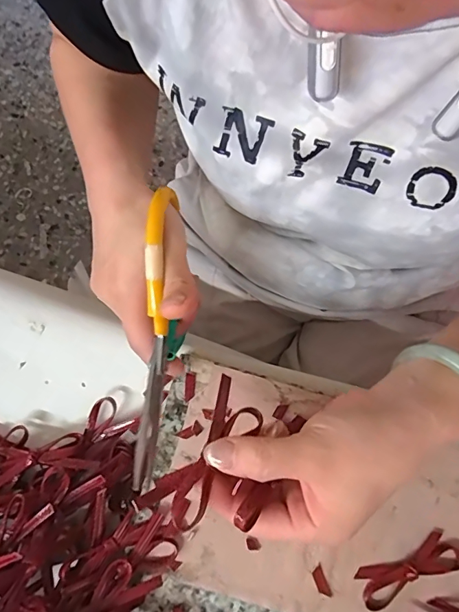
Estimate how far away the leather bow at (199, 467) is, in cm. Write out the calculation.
Endpoints: (259, 411), (176, 532)
Actual size ≈ 8.6 cm
Size in pixels = √((259 − 176)² + (532 − 411)²) = 147 px
Focal length ≈ 450 px
Distance = focal length × actual size ÷ size in pixels = 450 × 8.6 ÷ 147 = 26.3 cm
